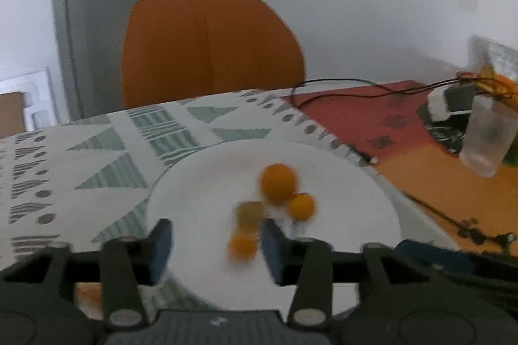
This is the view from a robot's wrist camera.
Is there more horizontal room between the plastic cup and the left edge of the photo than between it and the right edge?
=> yes
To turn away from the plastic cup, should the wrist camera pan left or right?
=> left
